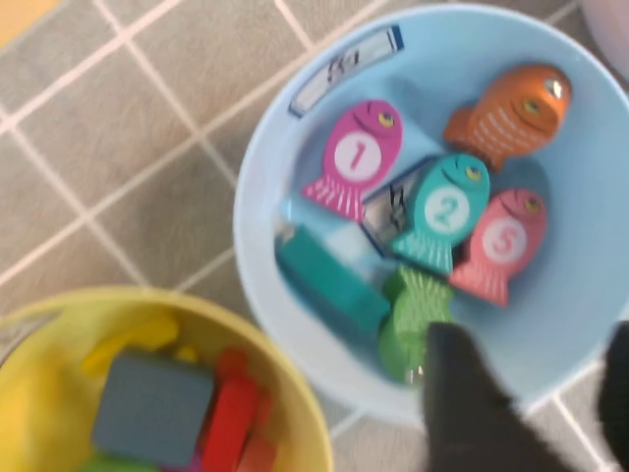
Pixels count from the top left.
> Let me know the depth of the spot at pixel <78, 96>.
about 8.4 inches
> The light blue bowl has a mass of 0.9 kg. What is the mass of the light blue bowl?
The light blue bowl has a mass of 0.9 kg.
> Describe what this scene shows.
A light blue bowl holding colourful toy fish and a teal stick-like piece sits on a grey tiled surface. To its lower left is a yellow container with toy pieces in colours such as grey and red. Dark, blurry gripper fingers reach in at the lower right.
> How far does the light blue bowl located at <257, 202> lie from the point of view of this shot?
about 7.5 inches
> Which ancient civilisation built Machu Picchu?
The Inca
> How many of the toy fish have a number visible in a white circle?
Three of the toy fish show a number in a white circle.
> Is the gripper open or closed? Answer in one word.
Open
